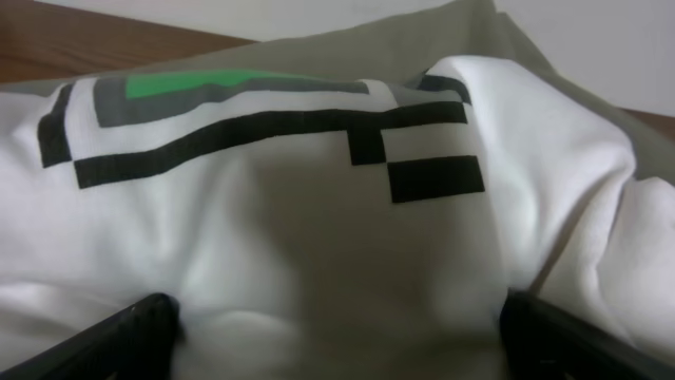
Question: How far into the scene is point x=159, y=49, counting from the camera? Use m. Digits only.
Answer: 0.287

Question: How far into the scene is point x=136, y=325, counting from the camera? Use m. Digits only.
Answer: 0.077

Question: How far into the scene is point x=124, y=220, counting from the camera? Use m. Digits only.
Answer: 0.098

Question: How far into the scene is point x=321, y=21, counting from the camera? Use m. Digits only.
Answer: 0.266

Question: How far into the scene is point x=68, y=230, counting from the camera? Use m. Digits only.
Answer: 0.098

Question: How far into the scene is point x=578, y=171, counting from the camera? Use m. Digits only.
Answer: 0.098

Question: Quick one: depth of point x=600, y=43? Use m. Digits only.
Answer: 0.227

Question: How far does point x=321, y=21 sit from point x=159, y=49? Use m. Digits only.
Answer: 0.140

